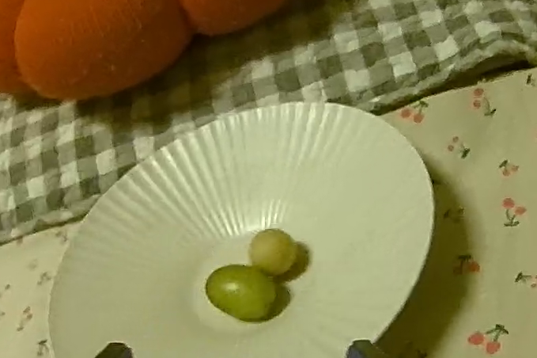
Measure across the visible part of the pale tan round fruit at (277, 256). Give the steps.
True size ≈ 2.6 cm
Edge pixels: (256, 235), (290, 270)
Size in pixels = √((290 − 256)² + (270 − 235)²) = 49 px
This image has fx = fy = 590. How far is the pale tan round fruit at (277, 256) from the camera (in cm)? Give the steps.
Distance = focal length × true size ÷ size in pixels = 590 × 2.6 ÷ 49 = 31.3 cm
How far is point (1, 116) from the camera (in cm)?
47.7
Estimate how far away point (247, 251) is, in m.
0.338
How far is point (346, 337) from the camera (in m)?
0.240
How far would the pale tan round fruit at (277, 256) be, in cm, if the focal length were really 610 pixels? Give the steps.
Distance = focal length × true size ÷ size in pixels = 610 × 2.6 ÷ 49 = 32.4 cm
